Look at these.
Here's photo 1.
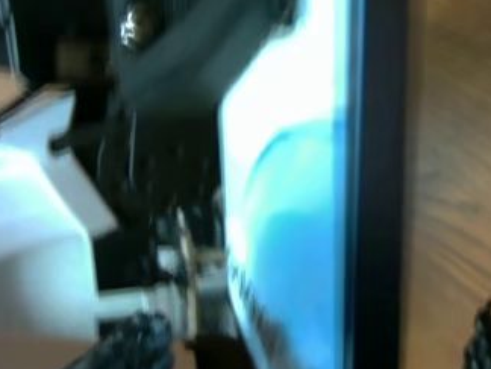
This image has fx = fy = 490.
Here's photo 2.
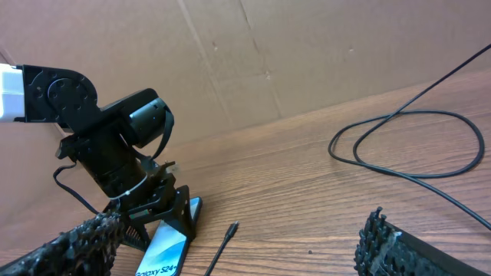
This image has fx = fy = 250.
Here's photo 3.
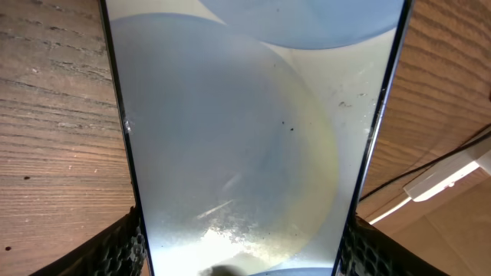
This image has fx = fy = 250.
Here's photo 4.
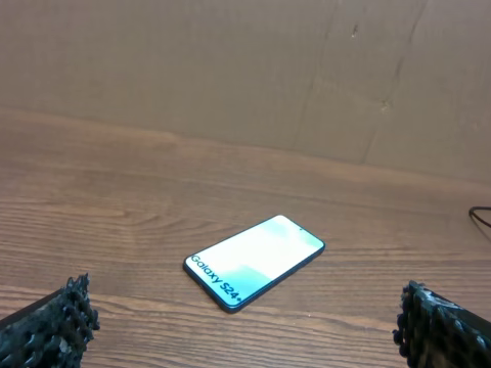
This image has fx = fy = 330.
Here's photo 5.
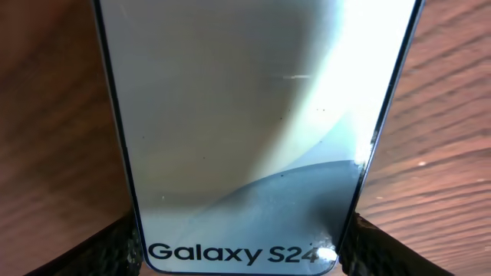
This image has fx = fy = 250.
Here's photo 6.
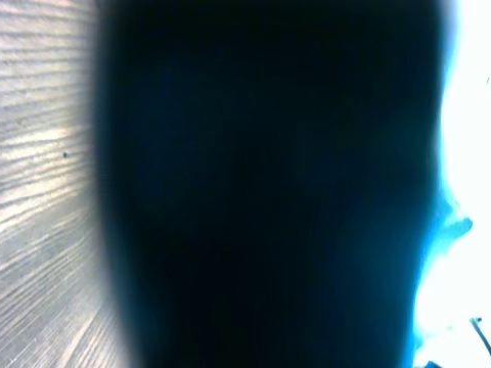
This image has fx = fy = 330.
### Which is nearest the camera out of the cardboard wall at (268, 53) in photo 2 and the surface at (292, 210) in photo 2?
The surface at (292, 210) in photo 2.

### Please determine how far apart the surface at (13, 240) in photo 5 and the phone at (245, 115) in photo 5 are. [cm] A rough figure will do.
11 centimetres.

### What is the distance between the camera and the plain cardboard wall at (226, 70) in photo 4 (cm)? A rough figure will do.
57 centimetres.

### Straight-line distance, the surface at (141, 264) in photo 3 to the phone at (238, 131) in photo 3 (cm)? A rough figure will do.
6 centimetres.

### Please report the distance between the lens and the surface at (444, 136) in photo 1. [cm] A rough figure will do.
30 centimetres.

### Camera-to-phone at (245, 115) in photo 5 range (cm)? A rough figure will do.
7 centimetres.

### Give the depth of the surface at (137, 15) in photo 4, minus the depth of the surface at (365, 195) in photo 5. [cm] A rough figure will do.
43 centimetres.

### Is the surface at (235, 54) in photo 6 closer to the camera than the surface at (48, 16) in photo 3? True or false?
False.

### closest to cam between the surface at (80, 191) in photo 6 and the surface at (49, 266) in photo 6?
The surface at (49, 266) in photo 6.

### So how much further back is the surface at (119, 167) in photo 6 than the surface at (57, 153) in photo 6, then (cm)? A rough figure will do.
7 centimetres.

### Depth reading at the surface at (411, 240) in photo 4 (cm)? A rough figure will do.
45 centimetres.

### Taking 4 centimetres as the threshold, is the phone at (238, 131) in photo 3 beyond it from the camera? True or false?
True.

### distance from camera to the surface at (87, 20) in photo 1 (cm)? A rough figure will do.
15 centimetres.

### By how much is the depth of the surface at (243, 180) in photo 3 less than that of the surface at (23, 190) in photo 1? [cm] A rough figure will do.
16 centimetres.

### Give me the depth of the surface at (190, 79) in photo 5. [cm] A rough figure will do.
6 centimetres.

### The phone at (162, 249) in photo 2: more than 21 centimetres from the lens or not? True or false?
True.

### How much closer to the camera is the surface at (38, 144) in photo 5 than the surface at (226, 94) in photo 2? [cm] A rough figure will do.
58 centimetres.

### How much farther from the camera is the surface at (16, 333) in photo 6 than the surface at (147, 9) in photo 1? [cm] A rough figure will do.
11 centimetres.

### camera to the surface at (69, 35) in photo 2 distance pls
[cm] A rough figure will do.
72 centimetres.

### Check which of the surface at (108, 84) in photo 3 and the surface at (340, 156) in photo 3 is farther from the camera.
The surface at (108, 84) in photo 3.

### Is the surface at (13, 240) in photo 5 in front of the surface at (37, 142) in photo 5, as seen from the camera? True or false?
False.

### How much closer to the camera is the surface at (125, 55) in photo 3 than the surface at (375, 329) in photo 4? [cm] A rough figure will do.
24 centimetres.

